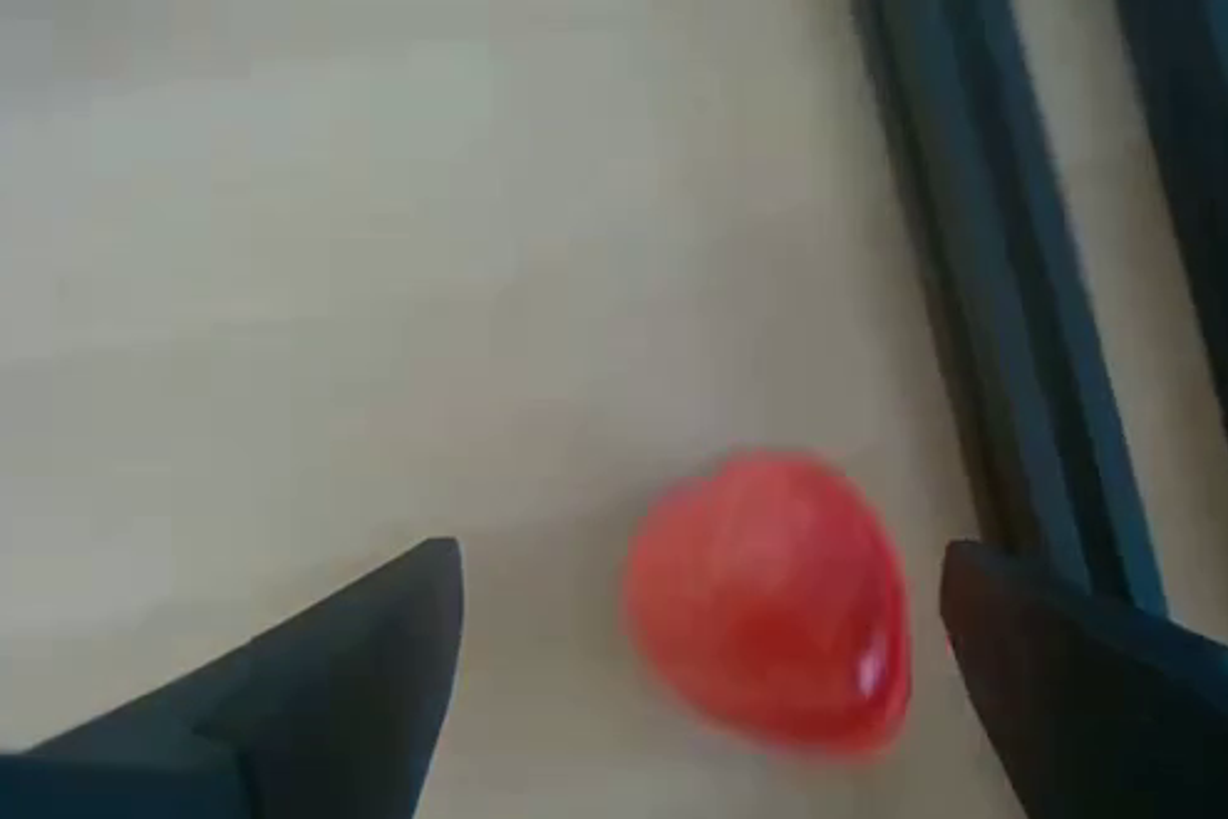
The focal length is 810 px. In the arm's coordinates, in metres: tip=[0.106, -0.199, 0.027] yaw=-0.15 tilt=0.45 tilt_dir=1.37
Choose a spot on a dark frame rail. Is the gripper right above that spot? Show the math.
Dark frame rail: at (1020, 323)
Going straight down, the gripper lands at: (707, 571)
Offset right in the image ≈ 0.055 m
Offset up in the image ≈ 0.043 m
Image right, in the arm's axes = (cos(yaw), sin(yaw)) = (cos(-0.15), sin(-0.15)) = (0.989, -0.149)
Image up, in the arm's axes = (-sin(yaw), cos(yaw)) = (0.149, 0.989)
Move = offset right × image right + offset up × image up = 0.055 × (0.989, -0.149) + 0.043 × (0.149, 0.989) = (0.061, 0.034) m
New position = tip + move = (0.106, -0.199) + (0.061, 0.034) = (0.167, -0.165) m
Distance to move = √(0.061² + 0.034²) = 0.070 m
Lined up (within 0.02 m)? 0.070 ≥ 0.02, so no
